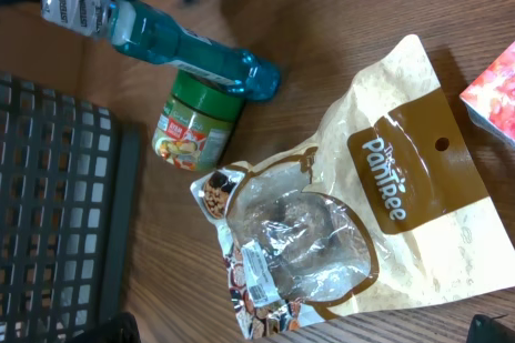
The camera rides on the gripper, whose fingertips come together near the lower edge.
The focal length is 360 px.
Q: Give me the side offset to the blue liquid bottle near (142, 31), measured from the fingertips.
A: 10.9 cm to the left
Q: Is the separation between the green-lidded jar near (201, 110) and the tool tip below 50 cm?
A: yep
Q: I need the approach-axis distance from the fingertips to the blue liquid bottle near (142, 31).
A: around 19.2 cm
